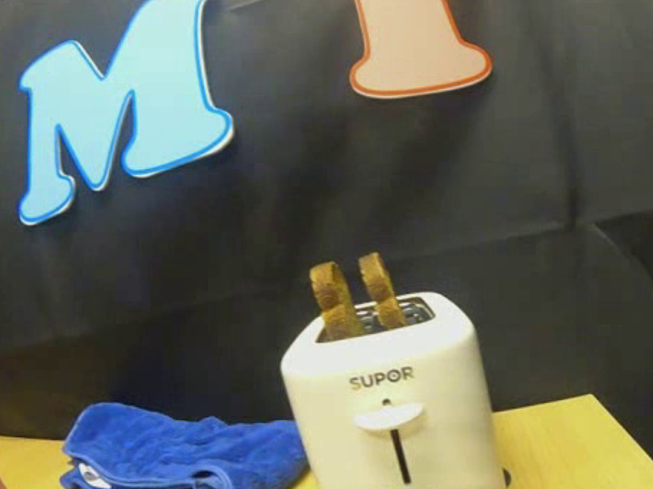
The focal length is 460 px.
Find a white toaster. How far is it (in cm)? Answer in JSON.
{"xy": [388, 387], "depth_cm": 24.0}
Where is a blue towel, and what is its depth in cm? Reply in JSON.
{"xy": [171, 485], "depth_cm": 34.9}
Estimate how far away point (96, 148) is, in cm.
44.3
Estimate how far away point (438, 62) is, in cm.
44.2
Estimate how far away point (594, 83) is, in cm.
41.5
